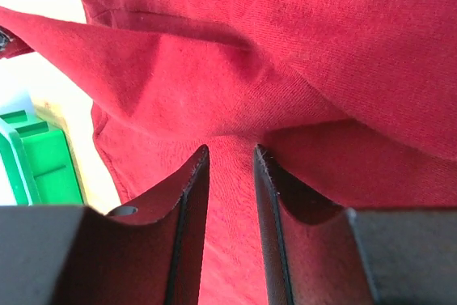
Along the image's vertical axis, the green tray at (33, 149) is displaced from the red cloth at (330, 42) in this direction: down.
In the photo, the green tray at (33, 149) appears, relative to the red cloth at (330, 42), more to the left.
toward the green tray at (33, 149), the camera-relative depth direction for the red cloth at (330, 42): farther
